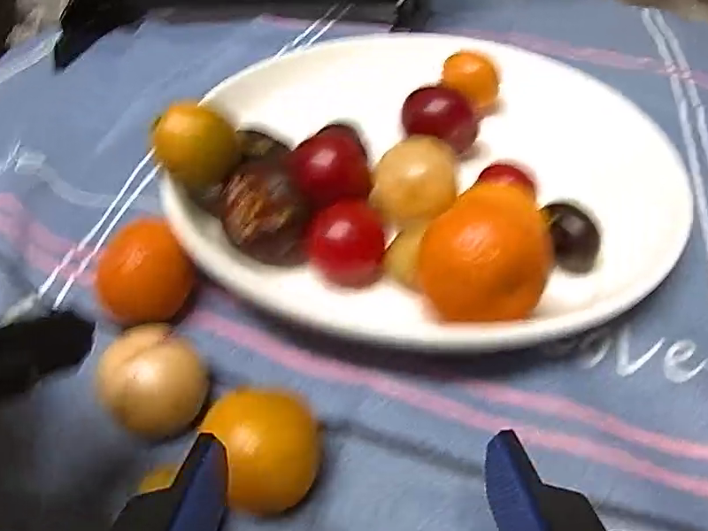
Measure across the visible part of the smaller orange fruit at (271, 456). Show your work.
True size ~ 3.8 cm
Edges: (242, 388), (293, 507)
Apparent size = sqrt((293 - 242)**2 + (507 - 388)**2) = 129 px
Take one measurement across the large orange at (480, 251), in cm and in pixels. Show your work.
True size ~ 4.6 cm
Edges: (417, 251), (554, 251)
Apparent size = 554 - 417 = 137 px
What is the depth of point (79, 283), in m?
0.23
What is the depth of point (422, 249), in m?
0.18
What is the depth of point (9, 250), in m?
0.24
